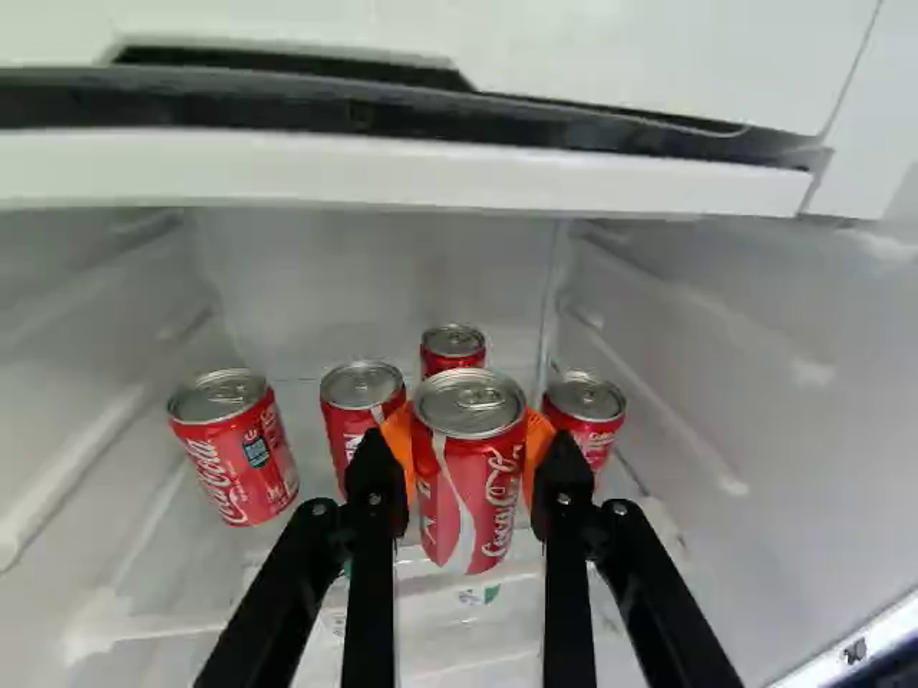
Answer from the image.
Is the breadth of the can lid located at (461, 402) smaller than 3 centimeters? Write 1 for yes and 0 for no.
0
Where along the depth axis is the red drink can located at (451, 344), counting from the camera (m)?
Looks like 0.290 meters.
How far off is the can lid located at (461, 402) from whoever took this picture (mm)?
The can lid located at (461, 402) sits about 162 millimeters away.
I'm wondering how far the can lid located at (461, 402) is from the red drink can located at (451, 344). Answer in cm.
roughly 13.2 centimeters
